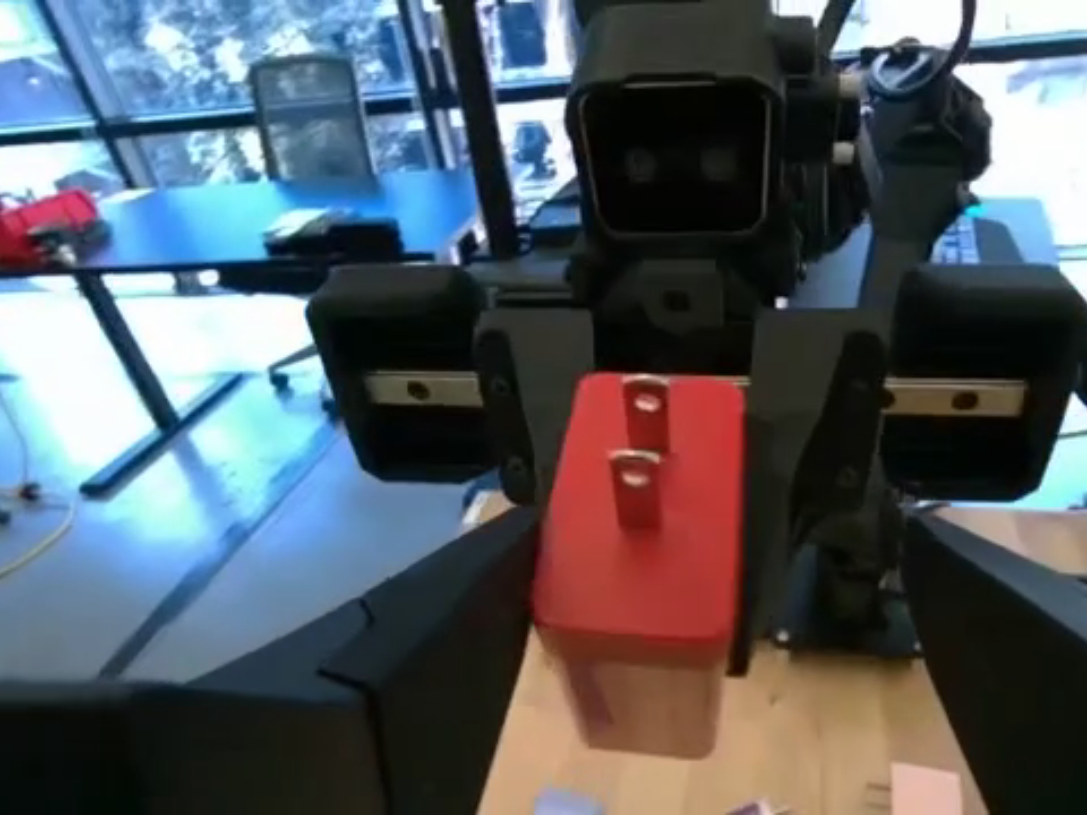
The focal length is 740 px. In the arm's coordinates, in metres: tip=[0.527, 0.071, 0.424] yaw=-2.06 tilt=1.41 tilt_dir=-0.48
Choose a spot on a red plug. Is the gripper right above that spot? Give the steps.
Red plug: at (635, 587)
Spot straight below the gripper: (717, 543)
Gap right in the picture: about -0.012 m
Gap up in the picture: about -0.012 m
Picture right, in the arm's axes = (cos(yaw), sin(yaw)) = (cos(-2.06), sin(-2.06)) = (-0.470, -0.883)
Picture up, in the arm's axes = (-sin(yaw), cos(yaw)) = (0.883, -0.470)
Move = gap right * picture right + gap up * picture up = -0.012 * (-0.470, -0.883) + (-0.012) * (0.883, -0.470) = (-0.005, 0.016) m
Target = tip + move = (0.527, 0.071) + (-0.005, 0.016) = (0.522, 0.087) m
Distance to move = sqrt((-0.005)^2 + 0.016^2) = 0.017 m
Lined up (within 0.02 m)? 0.017 < 0.02, so yes
